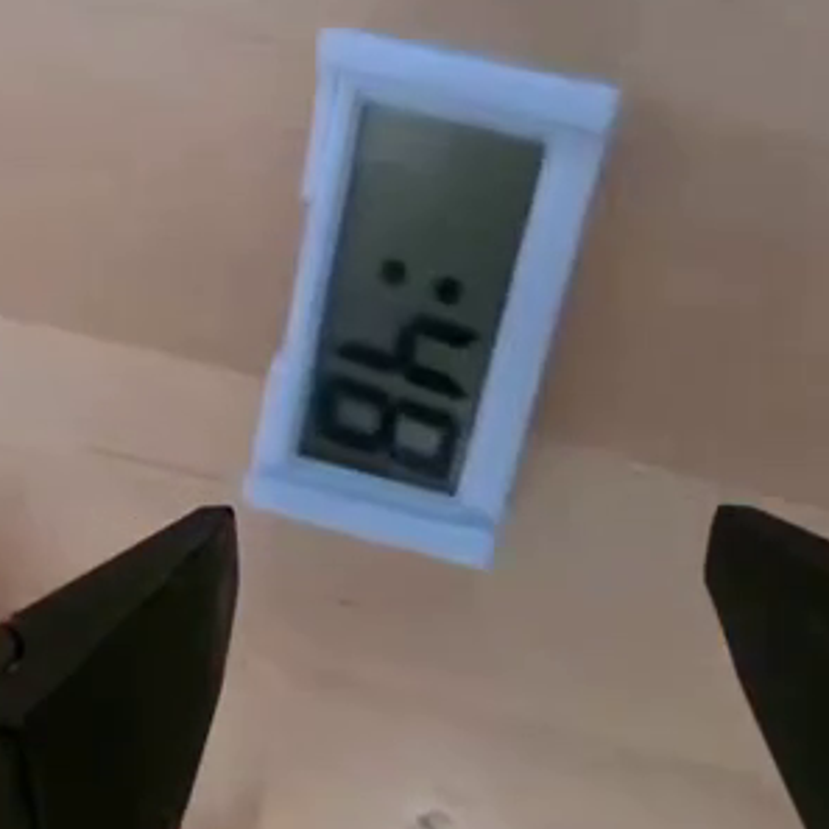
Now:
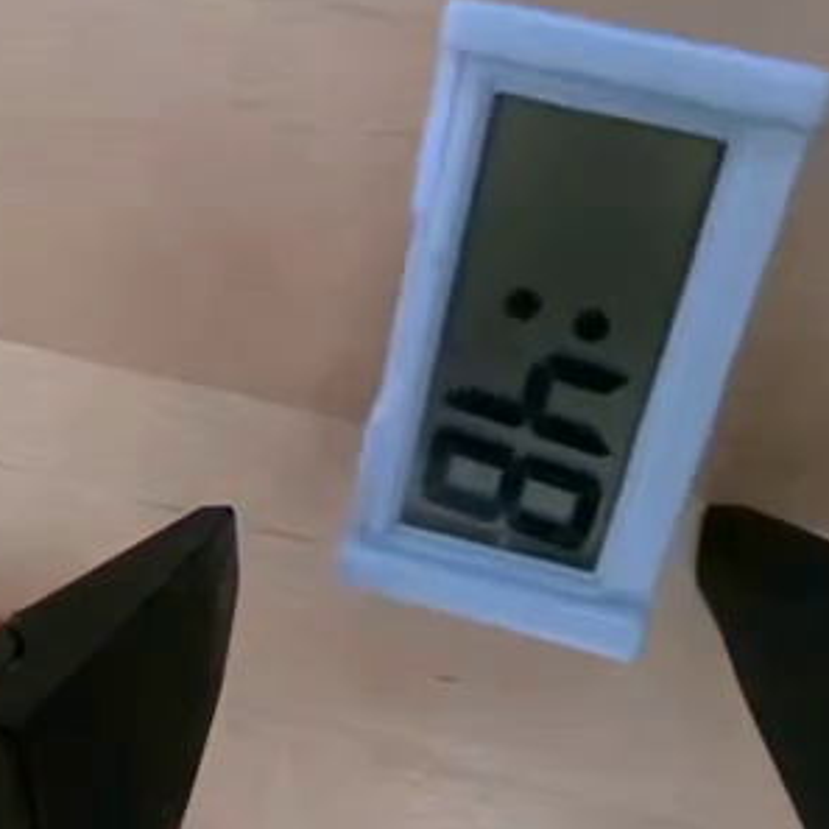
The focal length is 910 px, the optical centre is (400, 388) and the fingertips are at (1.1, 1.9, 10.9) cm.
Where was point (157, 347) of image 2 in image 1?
[98, 314]
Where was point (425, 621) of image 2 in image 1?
[319, 542]
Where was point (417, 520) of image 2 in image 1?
[314, 454]
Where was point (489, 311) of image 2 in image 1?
[367, 278]
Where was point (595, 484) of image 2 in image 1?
[454, 422]
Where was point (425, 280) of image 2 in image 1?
[314, 254]
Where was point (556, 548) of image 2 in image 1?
[426, 476]
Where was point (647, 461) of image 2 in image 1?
[492, 402]
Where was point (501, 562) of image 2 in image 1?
[382, 488]
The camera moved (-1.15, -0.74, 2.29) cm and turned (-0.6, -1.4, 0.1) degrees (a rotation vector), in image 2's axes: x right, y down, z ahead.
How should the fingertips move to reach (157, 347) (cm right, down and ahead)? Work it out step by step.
Match in image 1: (98, 314)
Lens distortion: small
With the camera's turn undone = (98, 314) rotated by (0.6, 1.4, -0.1) degrees = (122, 306)
Disparity in y = 306 - 347 = -41 px
Pixels from centre = 306 - 388 = -82 px
Depth = (focal length · move down - pixels from centre · move ahead) / disparity = (910 · (-0.74) - (-82) · 2.29) / (-41) = (-673.4 - (-187.78)) / (-41) = -485.62 / (-41) = 11.8 cm
Right of the camera = (x - centre x) · depth / focal length = (157 - 400) · 11.8 / 910 = -3.2 cm
Down from the camera = (y - centre y) · depth / focal length = (347 - 388) · 11.8 / 910 = -0.5 cm
From the fingertips = (right, down, depth) - fingertips = (-3.2, -0.5, 11.8) - (1.1, 1.9, 10.9) = (-4.3, -2.4, 0.9) cm
Would the fingertips close on that exact spot? no
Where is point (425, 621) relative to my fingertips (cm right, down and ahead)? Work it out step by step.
Match in image 1: (319, 542)
Lens distortion: small
With the camera's turn undone = (319, 542) rotated by (0.6, 1.4, -0.1) degrees = (342, 532)
Disparity in y = 532 - 621 = -89 px
Pixels from centre = 532 - 388 = 144 px
Depth = (focal length · move down - pixels from centre · move ahead) / disparity = (910 · (-0.74) - 144 · 2.29) / (-89) = (-673.4 - 329.76) / (-89) = -1003.16 / (-89) = 11.3 cm
Right of the camera = (x - centre x) · depth / focal length = (425 - 400) · 11.3 / 910 = 0.3 cm
Down from the camera = (y - centre y) · depth / focal length = (621 - 388) · 11.3 / 910 = 2.9 cm
From the fingertips = (right, down, depth) - fingertips = (0.3, 2.9, 11.3) - (1.1, 1.9, 10.9) = (-0.8, 1.0, 0.4) cm
Would the fingertips close on that exact spot? maybe
